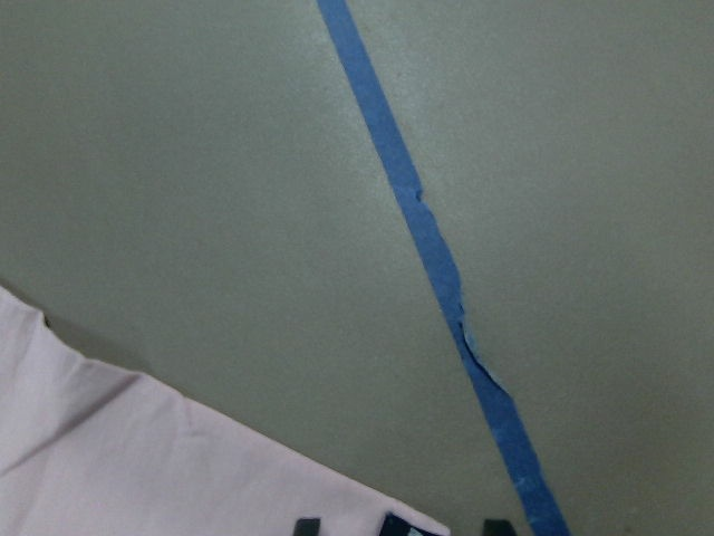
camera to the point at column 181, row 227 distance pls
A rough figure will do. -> approx. 0.19 m
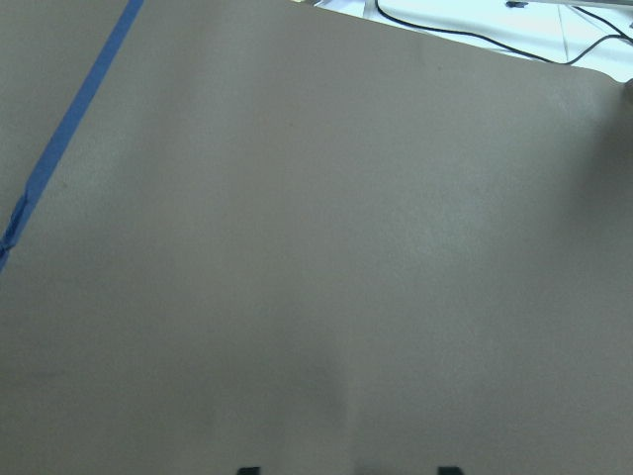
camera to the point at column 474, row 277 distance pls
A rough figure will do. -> approx. 0.26 m
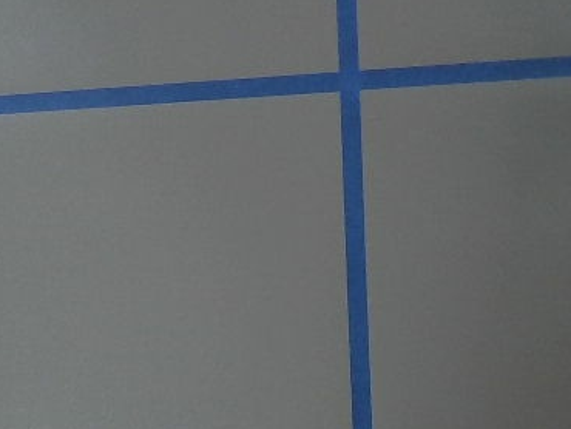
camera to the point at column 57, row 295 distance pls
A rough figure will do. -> approx. 0.37 m
